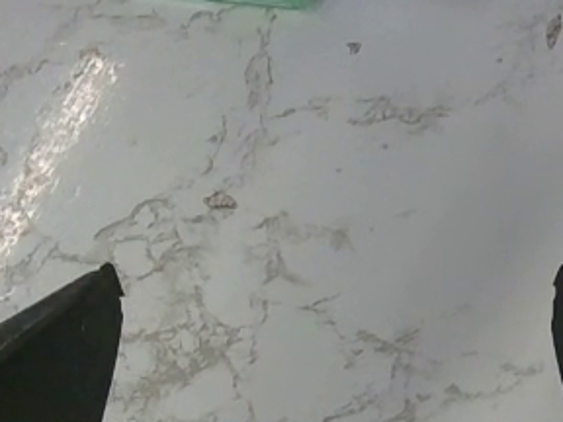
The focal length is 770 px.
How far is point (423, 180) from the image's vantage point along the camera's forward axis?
0.305m

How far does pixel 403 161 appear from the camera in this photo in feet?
1.001

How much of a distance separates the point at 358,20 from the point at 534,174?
0.094 m

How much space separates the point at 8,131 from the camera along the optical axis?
0.318m

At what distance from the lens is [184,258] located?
0.314 meters

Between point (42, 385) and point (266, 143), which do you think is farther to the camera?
point (266, 143)

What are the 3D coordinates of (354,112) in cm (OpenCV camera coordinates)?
(3.0, -4.0, 30.6)

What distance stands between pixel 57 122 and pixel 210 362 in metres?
0.115

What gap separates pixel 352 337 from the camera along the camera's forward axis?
1.016ft

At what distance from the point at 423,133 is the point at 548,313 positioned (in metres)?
0.089

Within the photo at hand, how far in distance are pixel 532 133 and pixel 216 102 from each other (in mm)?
128

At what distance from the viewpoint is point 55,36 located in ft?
1.033

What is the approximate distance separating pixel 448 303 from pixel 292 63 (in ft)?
0.379

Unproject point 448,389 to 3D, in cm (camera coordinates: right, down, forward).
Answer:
(6.8, 7.2, 30.7)

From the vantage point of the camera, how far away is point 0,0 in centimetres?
31.6

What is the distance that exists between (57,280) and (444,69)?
0.178 meters

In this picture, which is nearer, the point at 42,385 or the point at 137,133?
the point at 42,385

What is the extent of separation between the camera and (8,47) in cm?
31.7

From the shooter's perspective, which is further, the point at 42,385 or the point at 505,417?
the point at 505,417

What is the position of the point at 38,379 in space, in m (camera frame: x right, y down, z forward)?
(-0.035, 0.024, 0.113)

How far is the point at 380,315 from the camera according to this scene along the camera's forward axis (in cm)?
30.9
